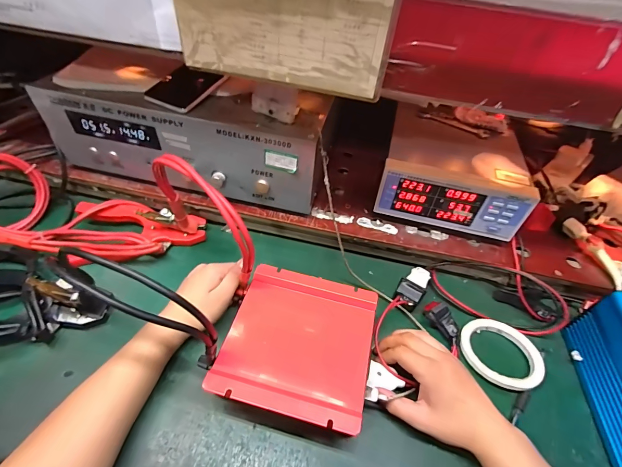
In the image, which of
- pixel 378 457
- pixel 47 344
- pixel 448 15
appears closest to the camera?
pixel 448 15

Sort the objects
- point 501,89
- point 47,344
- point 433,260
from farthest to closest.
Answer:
point 433,260
point 47,344
point 501,89

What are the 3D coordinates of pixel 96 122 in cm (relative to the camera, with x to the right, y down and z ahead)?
(-31.8, -16.4, 47.9)

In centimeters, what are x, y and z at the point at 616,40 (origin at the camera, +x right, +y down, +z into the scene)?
(25.5, -16.1, 27.0)

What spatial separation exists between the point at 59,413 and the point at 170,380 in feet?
0.363

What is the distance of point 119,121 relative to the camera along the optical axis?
0.468 m

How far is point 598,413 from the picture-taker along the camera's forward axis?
0.390 metres

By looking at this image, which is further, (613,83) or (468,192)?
(468,192)

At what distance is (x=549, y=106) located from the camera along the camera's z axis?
316mm

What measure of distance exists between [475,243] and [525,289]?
95 millimetres

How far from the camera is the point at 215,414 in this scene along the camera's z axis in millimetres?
377

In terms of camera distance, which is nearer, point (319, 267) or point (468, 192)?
point (468, 192)

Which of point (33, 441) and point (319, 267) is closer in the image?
point (33, 441)

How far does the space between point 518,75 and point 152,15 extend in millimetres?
364

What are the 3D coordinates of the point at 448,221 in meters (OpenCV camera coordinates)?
(0.213, -0.018, 0.500)

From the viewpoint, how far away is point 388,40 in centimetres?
30.0

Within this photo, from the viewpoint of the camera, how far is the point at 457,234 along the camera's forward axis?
1.714 feet

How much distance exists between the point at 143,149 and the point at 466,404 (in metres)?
0.544

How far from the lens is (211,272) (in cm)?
42.9

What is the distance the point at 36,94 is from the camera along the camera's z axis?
0.468 meters

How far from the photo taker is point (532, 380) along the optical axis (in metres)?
0.412

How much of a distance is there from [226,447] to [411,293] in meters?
0.302

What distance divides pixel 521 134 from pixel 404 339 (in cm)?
61.5
